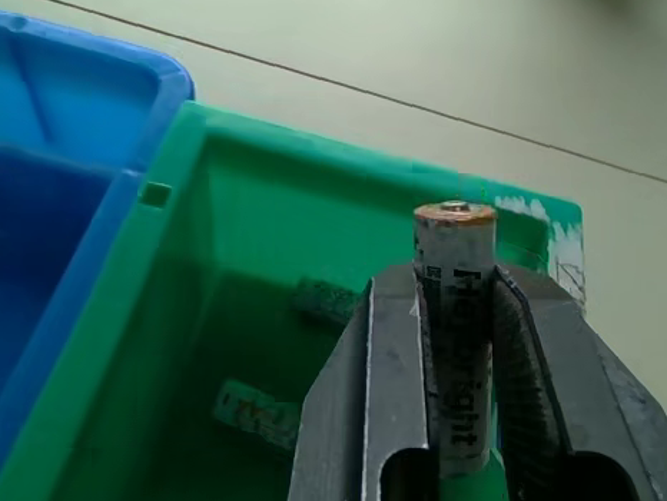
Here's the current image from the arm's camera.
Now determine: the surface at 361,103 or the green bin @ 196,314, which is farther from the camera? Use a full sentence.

Between the green bin @ 196,314 and the surface at 361,103, the one that lies farther from the camera is the surface at 361,103.

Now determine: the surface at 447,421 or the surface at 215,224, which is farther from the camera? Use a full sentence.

Between the surface at 215,224 and the surface at 447,421, the one that lies farther from the camera is the surface at 215,224.

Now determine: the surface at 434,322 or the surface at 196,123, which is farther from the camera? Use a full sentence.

Between the surface at 196,123 and the surface at 434,322, the one that lies farther from the camera is the surface at 196,123.

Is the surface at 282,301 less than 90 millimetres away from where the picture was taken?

no

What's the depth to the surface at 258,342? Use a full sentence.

Seen from the camera, the surface at 258,342 lies at a depth of 202 millimetres.

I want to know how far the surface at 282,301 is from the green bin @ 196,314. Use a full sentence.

distance from the surface at 282,301 to the green bin @ 196,314 is roughly 31 millimetres

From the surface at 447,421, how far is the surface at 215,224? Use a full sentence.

From the surface at 447,421 to the surface at 215,224 it is 117 millimetres.

